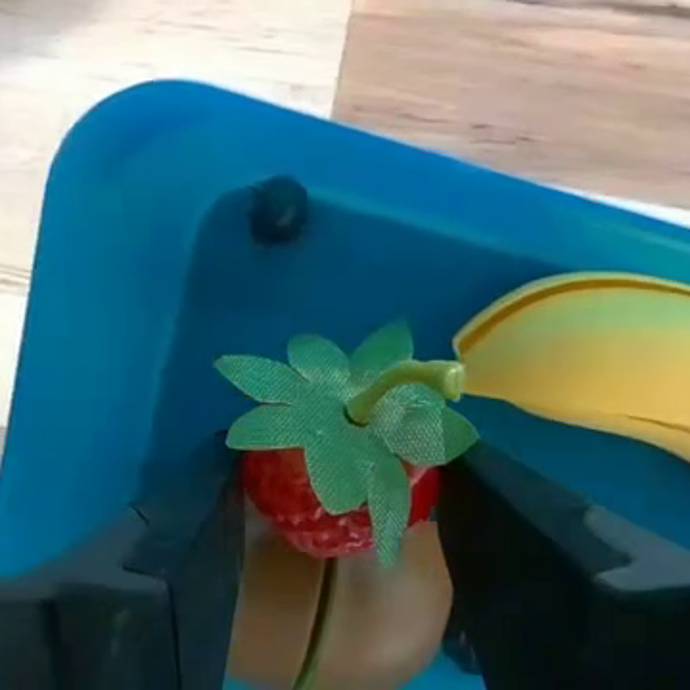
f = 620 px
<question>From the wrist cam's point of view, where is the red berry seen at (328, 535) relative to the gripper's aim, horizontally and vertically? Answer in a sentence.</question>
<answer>That's 0.004 m to the left and 0.004 m down.</answer>
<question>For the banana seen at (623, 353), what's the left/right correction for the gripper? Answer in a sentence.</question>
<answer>That's 0.055 m to the right.</answer>
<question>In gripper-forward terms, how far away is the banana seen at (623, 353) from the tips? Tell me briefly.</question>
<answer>0.017 m in the pointing direction.</answer>
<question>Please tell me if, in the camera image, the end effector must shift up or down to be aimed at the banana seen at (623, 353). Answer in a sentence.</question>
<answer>The gripper should go up.</answer>
